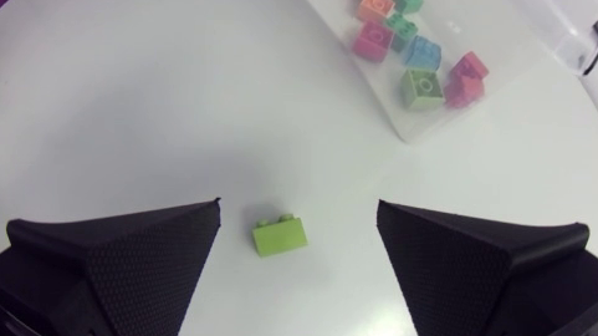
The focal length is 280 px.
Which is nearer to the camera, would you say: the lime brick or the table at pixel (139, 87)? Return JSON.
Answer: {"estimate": "lime brick"}
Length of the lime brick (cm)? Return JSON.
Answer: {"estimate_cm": 3.2}
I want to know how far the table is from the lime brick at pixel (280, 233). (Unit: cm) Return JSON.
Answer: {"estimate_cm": 18.3}
